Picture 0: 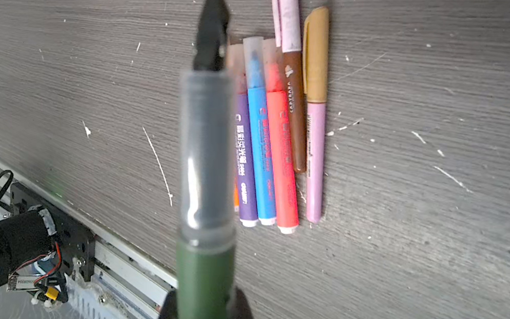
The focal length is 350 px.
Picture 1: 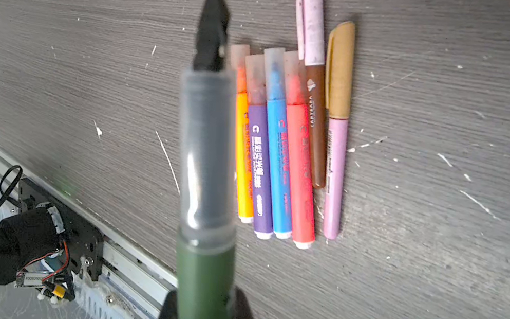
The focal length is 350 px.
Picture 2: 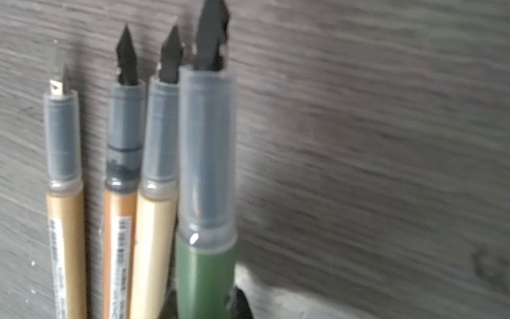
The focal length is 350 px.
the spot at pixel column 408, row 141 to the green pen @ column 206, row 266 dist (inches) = 2.1
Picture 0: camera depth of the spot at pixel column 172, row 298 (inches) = 3.5
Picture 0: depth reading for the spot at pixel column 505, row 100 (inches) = 7.9
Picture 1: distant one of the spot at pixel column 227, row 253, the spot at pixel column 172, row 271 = spot at pixel column 172, row 271
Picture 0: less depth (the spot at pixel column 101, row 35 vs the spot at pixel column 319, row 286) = spot at pixel column 319, row 286
